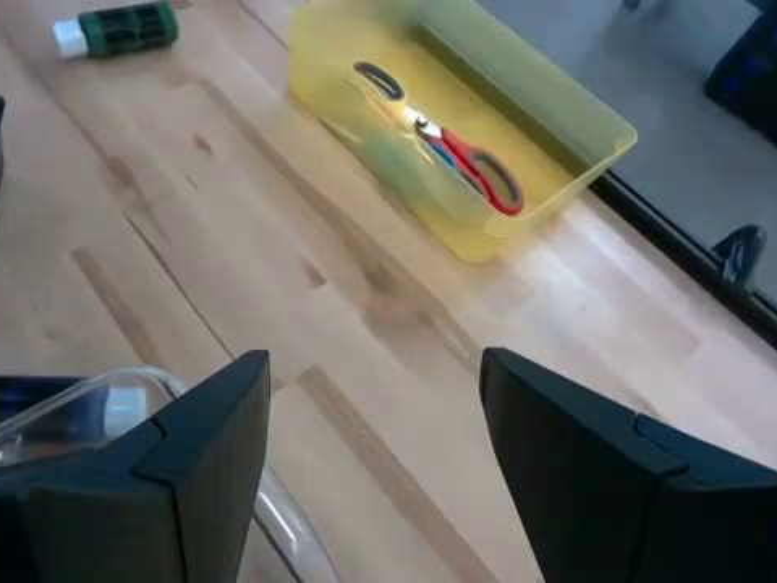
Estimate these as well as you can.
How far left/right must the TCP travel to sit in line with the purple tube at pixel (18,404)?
16.9 centimetres left.
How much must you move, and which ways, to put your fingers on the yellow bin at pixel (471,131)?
11.4 centimetres right, 2.2 centimetres up and 41.7 centimetres forward.
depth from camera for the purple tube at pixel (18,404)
26.0 centimetres.
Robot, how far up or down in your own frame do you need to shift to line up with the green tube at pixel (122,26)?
10.8 centimetres up.
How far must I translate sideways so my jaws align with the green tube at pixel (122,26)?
18.9 centimetres left.
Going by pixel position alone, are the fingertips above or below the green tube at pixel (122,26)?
Below.
